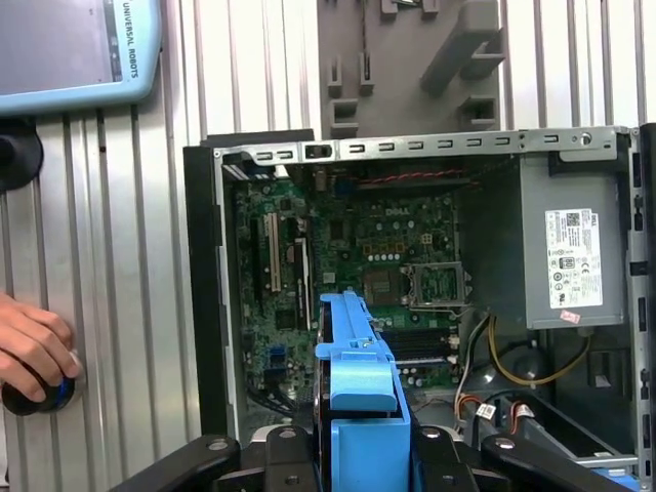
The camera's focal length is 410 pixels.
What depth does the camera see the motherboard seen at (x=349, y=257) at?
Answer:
It's 457 millimetres away.
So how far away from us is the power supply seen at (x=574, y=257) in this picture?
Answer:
The depth is 319 millimetres.
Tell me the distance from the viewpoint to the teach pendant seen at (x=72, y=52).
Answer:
442 millimetres.
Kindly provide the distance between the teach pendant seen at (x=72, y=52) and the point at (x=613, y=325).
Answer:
About 597 millimetres.
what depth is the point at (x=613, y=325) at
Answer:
The camera is 332 millimetres from the point at (x=613, y=325).
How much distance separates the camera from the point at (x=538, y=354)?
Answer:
Roughly 470 millimetres.
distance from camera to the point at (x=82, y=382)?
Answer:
The point at (x=82, y=382) sits about 471 millimetres away.
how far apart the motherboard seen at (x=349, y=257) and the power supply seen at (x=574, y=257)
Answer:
roughly 219 millimetres
